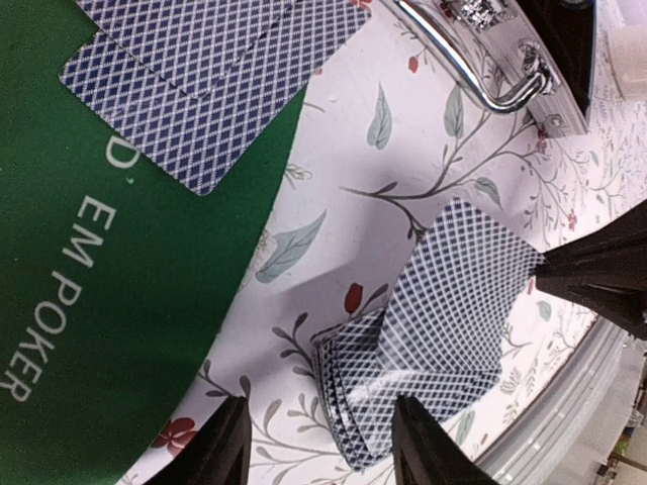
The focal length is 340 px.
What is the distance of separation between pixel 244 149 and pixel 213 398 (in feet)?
0.264

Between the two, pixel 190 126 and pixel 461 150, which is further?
pixel 461 150

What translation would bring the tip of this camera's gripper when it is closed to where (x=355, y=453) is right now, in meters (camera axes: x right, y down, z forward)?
(0.013, 0.028, 0.017)

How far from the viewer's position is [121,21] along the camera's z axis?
7.5 centimetres

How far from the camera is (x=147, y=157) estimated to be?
8.7 centimetres

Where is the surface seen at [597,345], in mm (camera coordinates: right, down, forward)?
(306, 118, 282)

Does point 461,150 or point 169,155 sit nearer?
point 169,155

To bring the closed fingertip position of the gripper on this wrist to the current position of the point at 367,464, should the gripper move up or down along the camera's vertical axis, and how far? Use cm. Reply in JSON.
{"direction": "down", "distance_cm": 3.4}

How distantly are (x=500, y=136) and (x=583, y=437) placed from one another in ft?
1.446

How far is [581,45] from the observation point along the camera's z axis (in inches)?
6.70

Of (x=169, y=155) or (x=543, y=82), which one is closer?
(x=169, y=155)

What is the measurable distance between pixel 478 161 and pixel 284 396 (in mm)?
136

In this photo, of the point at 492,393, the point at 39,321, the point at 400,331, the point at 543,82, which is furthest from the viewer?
the point at 492,393

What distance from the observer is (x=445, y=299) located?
114 millimetres

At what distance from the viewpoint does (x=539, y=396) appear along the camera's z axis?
0.221 m

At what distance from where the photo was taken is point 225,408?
0.082 m

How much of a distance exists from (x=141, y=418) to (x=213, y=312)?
1.76 inches

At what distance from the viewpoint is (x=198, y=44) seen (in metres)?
0.087

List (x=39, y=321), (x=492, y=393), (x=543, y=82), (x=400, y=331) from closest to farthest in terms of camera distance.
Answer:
(x=39, y=321), (x=400, y=331), (x=543, y=82), (x=492, y=393)

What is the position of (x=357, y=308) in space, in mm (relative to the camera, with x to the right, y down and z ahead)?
(14, 26, 127)

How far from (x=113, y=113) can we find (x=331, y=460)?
15.2 centimetres

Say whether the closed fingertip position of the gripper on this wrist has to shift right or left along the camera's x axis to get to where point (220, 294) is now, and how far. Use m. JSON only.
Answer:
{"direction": "left", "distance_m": 0.031}

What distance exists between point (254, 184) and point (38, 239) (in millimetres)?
67

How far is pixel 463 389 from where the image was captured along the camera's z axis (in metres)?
0.127

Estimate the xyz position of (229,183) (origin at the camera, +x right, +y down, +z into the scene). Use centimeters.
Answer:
(-2.7, -1.6, 9.9)

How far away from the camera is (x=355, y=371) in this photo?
0.357ft

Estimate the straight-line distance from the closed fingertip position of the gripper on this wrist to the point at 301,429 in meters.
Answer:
0.035
